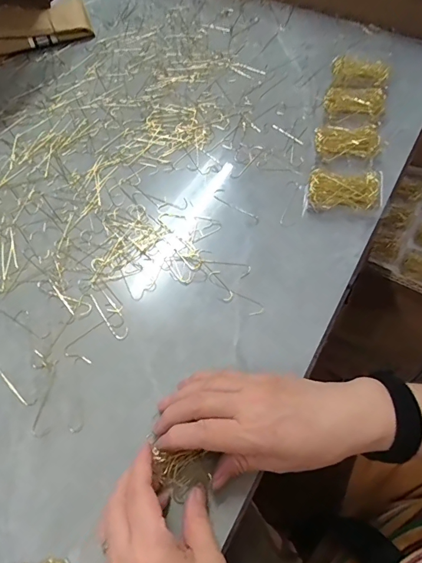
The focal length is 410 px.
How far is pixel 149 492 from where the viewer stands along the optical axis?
262mm

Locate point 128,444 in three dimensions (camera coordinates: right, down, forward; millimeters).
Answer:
(-67, 132, 329)

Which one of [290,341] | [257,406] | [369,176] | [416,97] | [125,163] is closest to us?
[257,406]

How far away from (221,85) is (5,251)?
1.160 ft

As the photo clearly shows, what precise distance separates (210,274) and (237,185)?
119mm

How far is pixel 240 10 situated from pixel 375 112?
0.31 meters

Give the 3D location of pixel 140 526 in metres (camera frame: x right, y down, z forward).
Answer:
(-0.043, 0.148, 0.245)

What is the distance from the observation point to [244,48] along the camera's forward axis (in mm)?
591

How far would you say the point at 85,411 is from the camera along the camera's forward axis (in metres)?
0.35

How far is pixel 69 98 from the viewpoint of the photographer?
0.55 metres

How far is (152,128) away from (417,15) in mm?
437

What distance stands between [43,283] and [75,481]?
0.19 meters

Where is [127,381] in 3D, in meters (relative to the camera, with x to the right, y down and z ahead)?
(-0.074, 0.088, 0.357)

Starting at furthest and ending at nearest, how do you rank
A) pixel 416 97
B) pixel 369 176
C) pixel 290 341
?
pixel 416 97
pixel 369 176
pixel 290 341

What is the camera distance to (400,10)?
2.136 ft

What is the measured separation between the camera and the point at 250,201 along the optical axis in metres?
0.45

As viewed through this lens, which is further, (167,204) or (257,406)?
(167,204)

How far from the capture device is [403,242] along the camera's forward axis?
26.00 inches

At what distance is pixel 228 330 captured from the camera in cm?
37.7

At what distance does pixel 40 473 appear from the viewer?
0.33 meters

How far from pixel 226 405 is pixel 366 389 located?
0.358ft

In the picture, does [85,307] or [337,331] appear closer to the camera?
[85,307]
